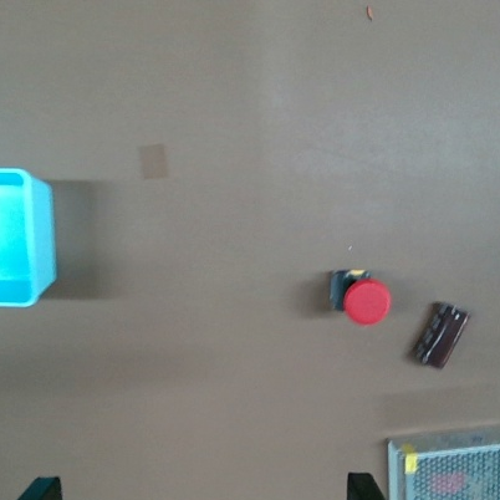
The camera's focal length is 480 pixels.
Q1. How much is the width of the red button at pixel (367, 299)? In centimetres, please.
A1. about 4 centimetres

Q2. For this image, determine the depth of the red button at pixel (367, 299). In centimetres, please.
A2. about 39 centimetres

